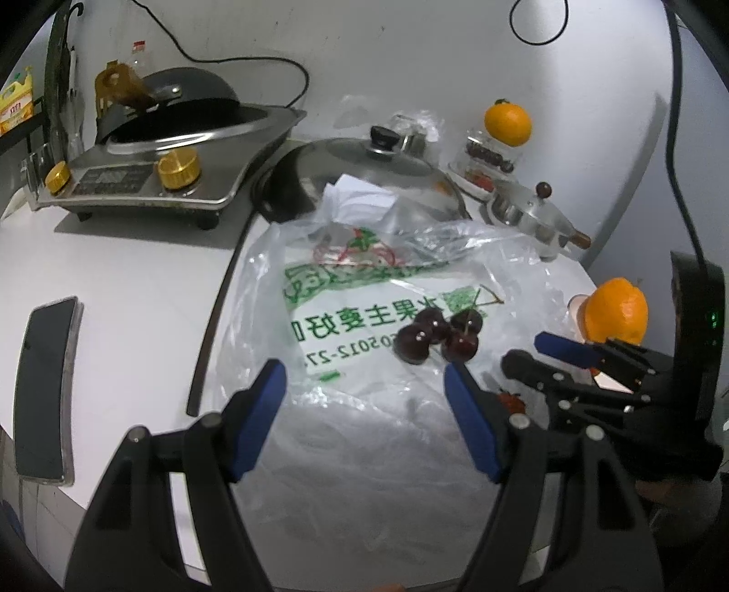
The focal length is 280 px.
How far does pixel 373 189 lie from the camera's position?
245mm

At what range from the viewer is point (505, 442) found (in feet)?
0.214

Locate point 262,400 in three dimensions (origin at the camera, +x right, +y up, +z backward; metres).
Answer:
(-0.035, -0.037, -0.087)

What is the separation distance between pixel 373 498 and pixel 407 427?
52 millimetres

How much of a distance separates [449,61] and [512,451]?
66.7 cm

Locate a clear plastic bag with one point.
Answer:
[364, 409]

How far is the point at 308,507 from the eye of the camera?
0.383 feet

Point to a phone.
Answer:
[43,391]

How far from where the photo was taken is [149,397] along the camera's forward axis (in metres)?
0.134

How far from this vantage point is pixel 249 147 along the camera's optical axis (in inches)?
9.94

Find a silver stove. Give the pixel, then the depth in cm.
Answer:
(150,177), 19.3 cm

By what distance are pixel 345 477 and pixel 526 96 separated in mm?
761

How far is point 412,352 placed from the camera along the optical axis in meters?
0.193

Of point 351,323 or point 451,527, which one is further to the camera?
point 351,323

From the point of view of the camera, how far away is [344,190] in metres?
0.237

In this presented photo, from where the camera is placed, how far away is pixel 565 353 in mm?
171

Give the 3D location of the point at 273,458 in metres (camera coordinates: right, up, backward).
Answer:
(-0.051, -0.092, -0.133)

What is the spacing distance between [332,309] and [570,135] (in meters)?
0.761

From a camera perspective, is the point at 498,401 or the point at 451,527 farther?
the point at 451,527

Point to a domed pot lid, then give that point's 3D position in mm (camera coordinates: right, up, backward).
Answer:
(368,168), at (6, 146, -300)

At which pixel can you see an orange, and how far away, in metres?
(508, 122), 0.388 metres

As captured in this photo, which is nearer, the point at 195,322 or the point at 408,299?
the point at 195,322
